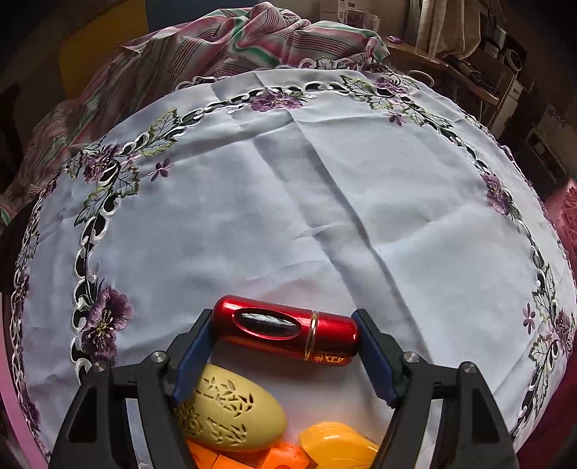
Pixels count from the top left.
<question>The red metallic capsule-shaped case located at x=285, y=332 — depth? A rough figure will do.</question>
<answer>0.10 metres</answer>
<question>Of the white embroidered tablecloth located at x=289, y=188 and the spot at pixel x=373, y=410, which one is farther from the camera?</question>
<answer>the white embroidered tablecloth located at x=289, y=188</answer>
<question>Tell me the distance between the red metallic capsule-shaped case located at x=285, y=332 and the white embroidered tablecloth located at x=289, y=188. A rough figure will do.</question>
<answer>0.10 metres</answer>
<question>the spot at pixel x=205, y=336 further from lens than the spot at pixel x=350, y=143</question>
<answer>nope</answer>
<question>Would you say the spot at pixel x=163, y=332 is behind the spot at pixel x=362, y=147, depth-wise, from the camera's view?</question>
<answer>nope</answer>
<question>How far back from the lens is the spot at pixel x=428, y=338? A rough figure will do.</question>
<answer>0.11 metres</answer>
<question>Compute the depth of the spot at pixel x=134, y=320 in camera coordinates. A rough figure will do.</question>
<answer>0.12 metres</answer>
